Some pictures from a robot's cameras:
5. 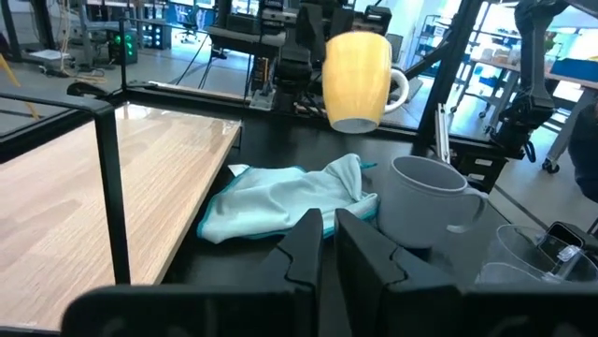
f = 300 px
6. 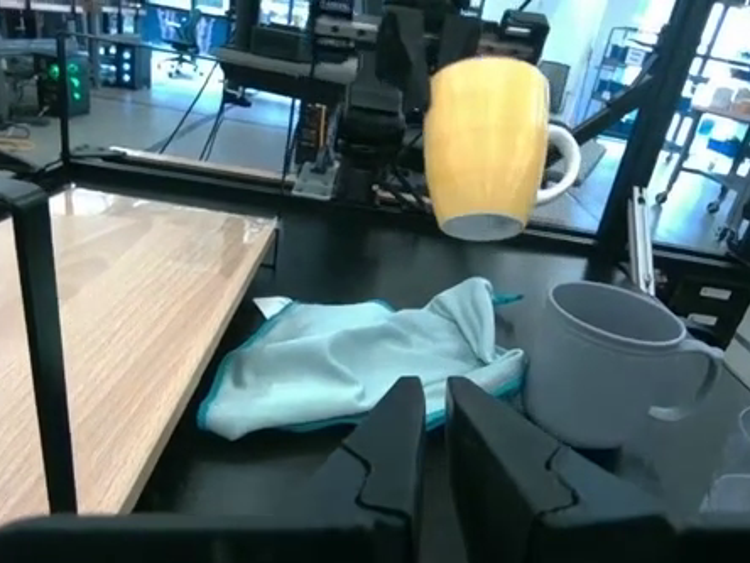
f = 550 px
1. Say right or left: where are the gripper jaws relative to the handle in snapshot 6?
left
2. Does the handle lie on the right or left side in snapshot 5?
right
